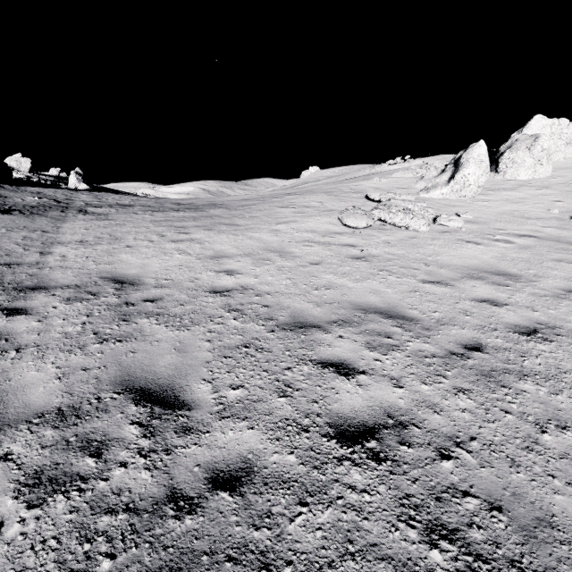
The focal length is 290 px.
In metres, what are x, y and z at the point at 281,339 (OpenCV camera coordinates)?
(-0.08, 0.85, 4.58)

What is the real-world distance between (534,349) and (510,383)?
1.24m

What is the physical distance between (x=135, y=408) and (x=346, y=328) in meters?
3.29

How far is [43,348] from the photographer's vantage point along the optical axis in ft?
13.8

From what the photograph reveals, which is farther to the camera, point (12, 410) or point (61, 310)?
point (61, 310)

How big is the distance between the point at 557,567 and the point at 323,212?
11.7m

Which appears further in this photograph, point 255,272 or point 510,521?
point 255,272

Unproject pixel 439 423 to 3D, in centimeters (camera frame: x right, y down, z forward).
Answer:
(173, 155, 323)

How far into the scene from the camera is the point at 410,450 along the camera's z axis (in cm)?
291

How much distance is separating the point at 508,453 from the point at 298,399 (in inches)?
87.1

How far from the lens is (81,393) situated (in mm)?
3406

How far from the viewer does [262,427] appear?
307cm

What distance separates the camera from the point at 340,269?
7.42m

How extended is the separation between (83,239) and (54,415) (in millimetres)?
8497

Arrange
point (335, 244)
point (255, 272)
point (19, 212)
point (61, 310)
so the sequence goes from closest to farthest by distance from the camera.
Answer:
point (61, 310)
point (255, 272)
point (335, 244)
point (19, 212)

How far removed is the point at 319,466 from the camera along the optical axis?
272 cm

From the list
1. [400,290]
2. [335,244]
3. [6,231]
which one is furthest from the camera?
[6,231]

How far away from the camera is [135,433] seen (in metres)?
2.94

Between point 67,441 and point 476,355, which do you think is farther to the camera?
point 476,355

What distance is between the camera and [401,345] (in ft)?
14.9

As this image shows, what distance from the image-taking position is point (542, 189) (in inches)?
543

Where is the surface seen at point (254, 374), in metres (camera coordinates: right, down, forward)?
(-0.42, 1.17, 3.81)

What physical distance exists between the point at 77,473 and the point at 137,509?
2.39 feet
